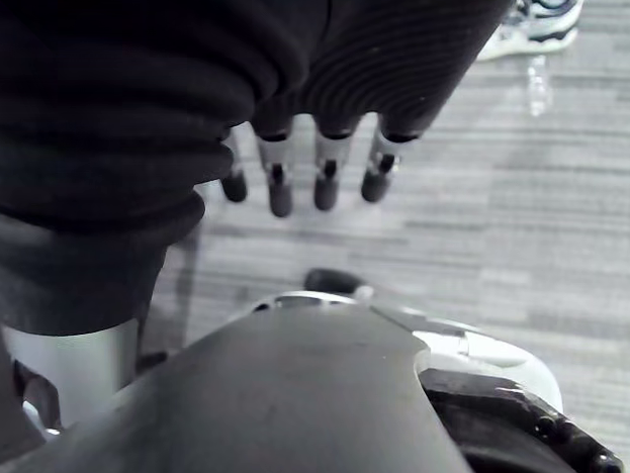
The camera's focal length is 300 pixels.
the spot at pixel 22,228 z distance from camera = 42 millimeters
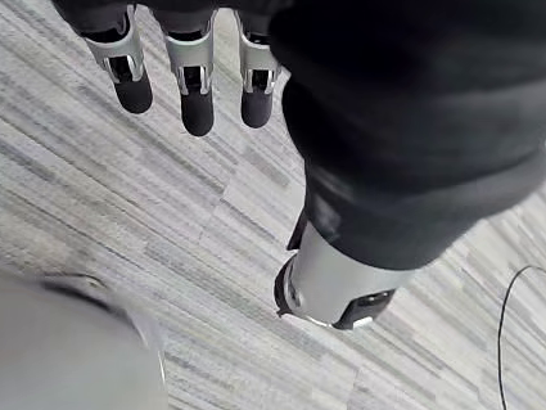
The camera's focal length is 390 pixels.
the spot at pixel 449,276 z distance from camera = 1075 millimeters
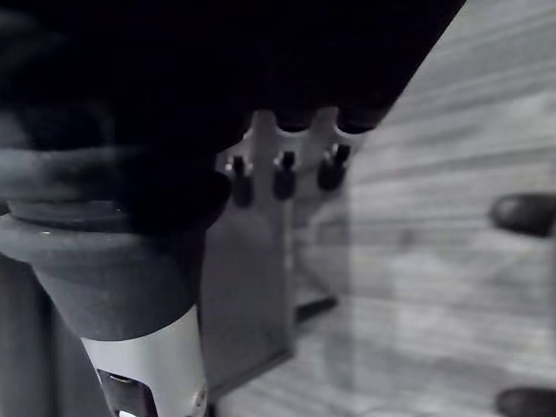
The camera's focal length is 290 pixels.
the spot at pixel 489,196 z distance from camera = 481 millimeters
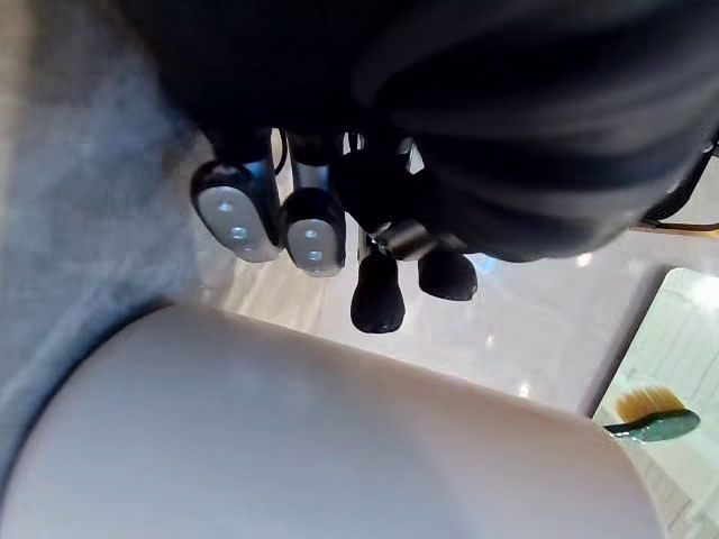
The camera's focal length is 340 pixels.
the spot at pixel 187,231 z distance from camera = 102 millimeters
